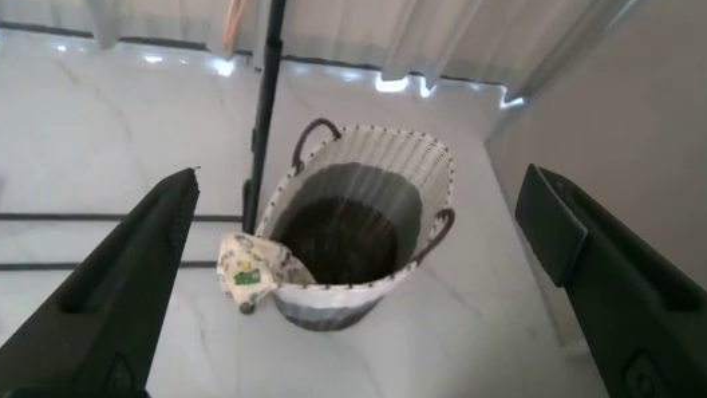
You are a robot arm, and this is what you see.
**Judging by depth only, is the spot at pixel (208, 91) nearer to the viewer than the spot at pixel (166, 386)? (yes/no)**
No.

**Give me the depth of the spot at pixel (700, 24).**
1.047 m.

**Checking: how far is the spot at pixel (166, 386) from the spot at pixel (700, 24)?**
1.516 m.

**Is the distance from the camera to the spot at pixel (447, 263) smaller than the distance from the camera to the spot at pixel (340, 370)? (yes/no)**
No.

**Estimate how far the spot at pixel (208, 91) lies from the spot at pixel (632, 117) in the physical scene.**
1.284 m.

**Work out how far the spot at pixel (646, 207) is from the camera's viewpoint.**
1.151 m.

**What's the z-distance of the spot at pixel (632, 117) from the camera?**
1.184 m.

